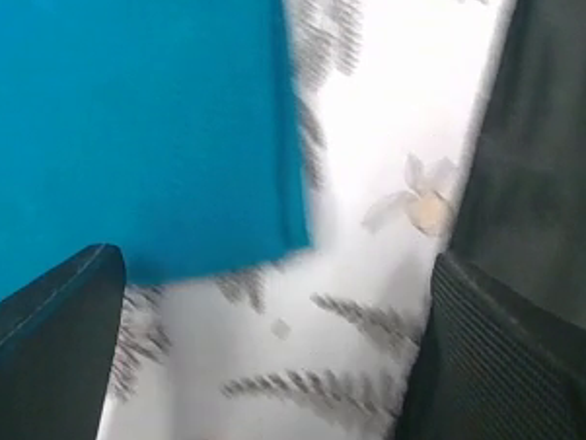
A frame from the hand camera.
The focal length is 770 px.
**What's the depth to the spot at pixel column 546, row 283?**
Estimated at 0.165 m.

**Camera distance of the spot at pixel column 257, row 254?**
Its depth is about 0.163 m.

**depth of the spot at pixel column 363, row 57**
Roughly 0.161 m from the viewpoint.

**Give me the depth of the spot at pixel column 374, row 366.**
0.167 m from the camera.

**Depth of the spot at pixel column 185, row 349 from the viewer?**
I'd estimate 0.167 m.

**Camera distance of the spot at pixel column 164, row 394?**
0.168 m.

